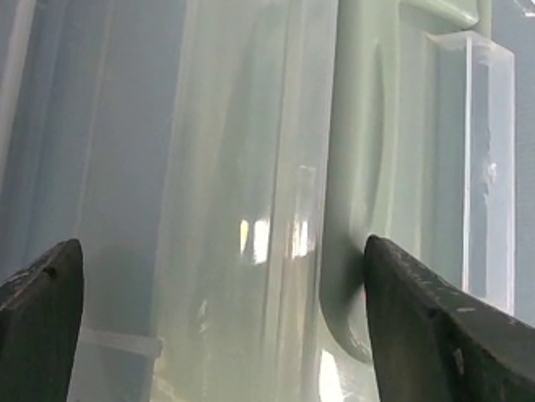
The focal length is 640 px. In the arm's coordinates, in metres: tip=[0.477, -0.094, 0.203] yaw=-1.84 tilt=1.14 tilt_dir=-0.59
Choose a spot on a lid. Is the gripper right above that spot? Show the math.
Lid: pixel (220, 259)
Spot straight below the gripper: (223, 260)
Offset right in the image: about -0.010 m
Offset up in the image: about -0.001 m
Image right, in the arm's axes = (cos(yaw), sin(yaw)) = (cos(-1.84), sin(-1.84)) = (-0.266, -0.964)
Image up, in the arm's axes = (-sin(yaw), cos(yaw)) = (0.964, -0.266)
Move = offset right * image right + offset up * image up = -0.010 * (-0.266, -0.964) + (-0.001) * (0.964, -0.266) = (0.002, 0.010) m
Target = tip + move = (0.477, -0.094) + (0.002, 0.010) = (0.479, -0.084) m
Distance to move = sqrt(0.002^2 + 0.010^2) = 0.010 m
Lined up (within 0.02 m)? 0.010 < 0.02, so yes
